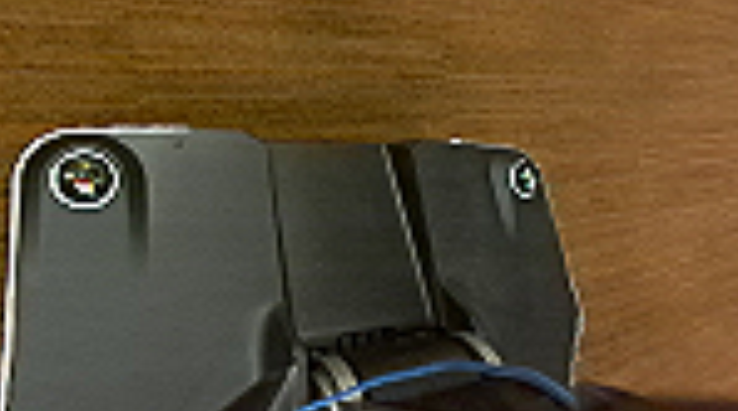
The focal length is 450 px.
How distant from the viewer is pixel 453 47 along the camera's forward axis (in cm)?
96.9

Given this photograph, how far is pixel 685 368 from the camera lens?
1.144 metres

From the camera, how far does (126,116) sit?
0.668 metres

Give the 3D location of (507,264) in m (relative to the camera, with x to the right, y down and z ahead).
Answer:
(0.184, 0.079, 0.603)

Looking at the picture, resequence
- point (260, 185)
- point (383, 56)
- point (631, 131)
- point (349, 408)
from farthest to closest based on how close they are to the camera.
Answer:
point (631, 131)
point (383, 56)
point (260, 185)
point (349, 408)

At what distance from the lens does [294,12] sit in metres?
0.855

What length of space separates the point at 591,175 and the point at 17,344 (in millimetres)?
1106

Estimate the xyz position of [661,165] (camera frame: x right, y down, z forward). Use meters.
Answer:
(0.759, -0.103, 1.181)

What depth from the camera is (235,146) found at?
484 millimetres

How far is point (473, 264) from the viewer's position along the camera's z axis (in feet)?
1.888

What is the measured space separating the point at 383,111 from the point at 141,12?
45.4cm

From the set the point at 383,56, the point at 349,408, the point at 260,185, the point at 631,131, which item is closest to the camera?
the point at 349,408

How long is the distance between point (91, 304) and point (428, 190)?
15.13 inches

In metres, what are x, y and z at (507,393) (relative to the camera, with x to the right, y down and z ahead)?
(0.094, 0.128, 0.310)

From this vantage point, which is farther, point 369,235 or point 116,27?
point 116,27

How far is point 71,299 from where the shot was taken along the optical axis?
0.390 meters

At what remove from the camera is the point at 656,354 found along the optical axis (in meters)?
1.105

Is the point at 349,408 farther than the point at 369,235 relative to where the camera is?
No

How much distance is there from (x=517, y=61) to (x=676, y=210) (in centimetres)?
59.7

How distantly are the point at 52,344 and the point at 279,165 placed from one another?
11.31 inches

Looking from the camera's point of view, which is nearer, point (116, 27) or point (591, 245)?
point (116, 27)

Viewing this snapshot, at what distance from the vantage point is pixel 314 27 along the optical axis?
0.859m

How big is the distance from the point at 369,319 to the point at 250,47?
54.9 centimetres
